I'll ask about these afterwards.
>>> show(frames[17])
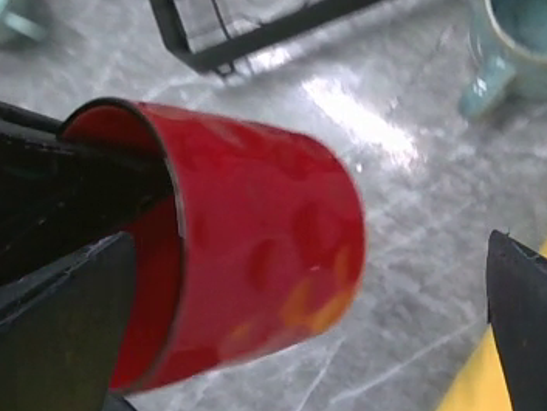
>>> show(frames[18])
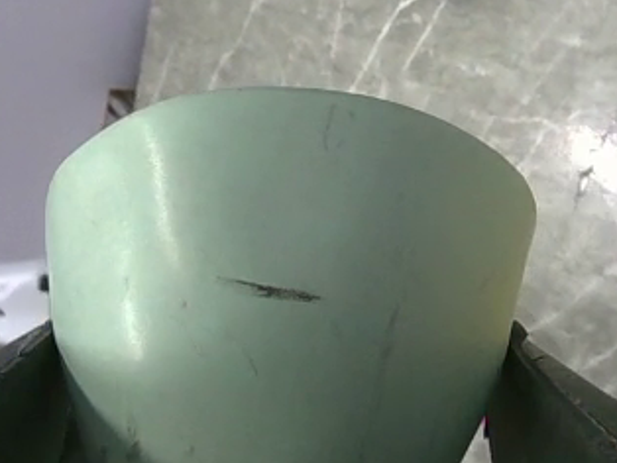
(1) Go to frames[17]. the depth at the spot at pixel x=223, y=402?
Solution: 18.6 inches
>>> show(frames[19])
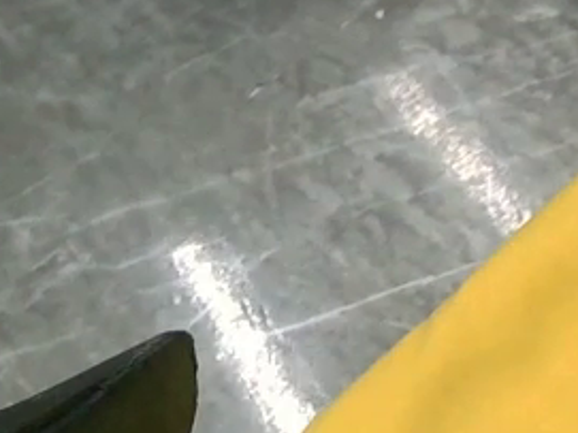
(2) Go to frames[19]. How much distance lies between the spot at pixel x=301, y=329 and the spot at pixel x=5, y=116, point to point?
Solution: 8.5 inches
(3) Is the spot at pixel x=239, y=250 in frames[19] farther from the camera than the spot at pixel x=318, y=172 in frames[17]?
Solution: yes
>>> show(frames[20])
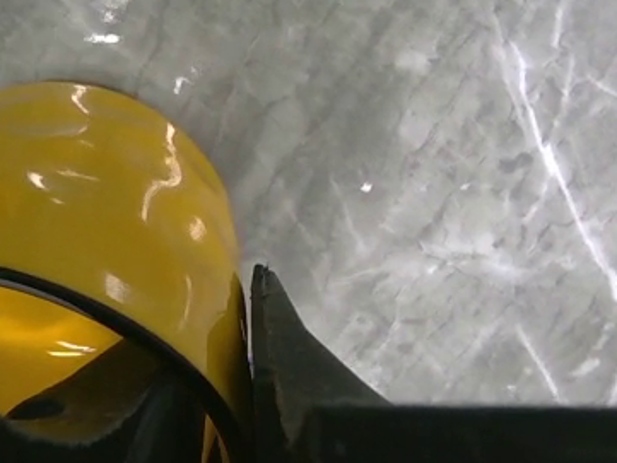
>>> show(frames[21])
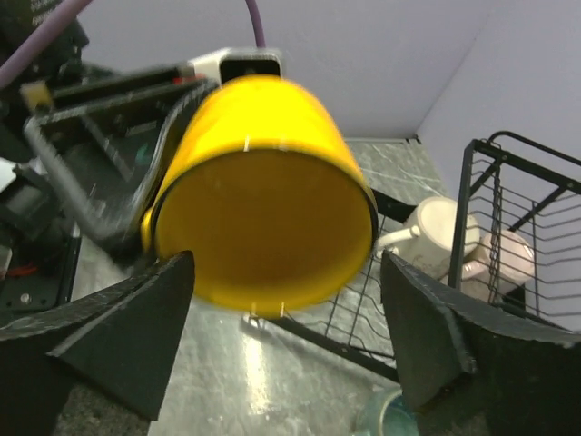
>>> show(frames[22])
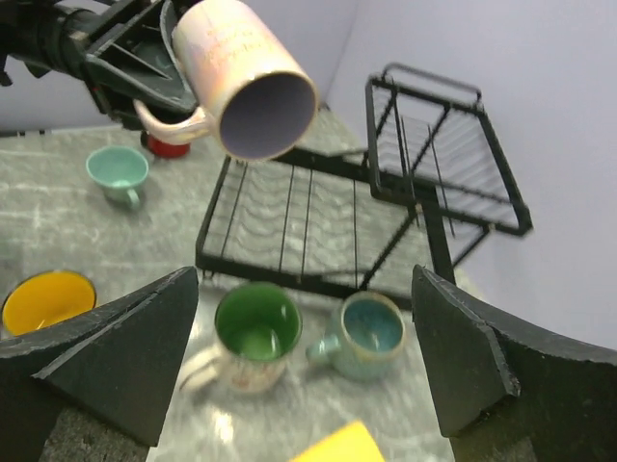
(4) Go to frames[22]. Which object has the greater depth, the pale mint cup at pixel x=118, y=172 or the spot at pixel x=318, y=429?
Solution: the pale mint cup at pixel x=118, y=172
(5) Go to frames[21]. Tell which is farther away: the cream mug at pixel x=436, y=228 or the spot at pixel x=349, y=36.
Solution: the spot at pixel x=349, y=36
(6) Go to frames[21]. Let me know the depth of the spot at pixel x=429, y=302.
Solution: 3.6 inches
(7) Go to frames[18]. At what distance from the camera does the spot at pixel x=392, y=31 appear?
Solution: 18.6 inches
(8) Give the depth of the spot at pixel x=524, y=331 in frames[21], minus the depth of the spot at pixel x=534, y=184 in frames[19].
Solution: -11.1 inches
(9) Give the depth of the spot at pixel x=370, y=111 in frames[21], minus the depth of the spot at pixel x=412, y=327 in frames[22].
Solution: 8.0 inches
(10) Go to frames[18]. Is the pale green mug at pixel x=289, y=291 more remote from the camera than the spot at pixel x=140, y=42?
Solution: no
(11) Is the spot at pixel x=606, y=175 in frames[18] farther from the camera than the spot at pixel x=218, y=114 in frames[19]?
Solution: no
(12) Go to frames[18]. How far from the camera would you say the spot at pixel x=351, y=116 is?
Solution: 4.2 inches
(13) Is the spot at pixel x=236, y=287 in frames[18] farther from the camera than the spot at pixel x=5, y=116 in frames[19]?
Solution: no
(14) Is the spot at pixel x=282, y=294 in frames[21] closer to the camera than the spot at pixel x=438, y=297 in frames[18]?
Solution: no
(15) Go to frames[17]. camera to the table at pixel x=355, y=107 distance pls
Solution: 18.3 inches
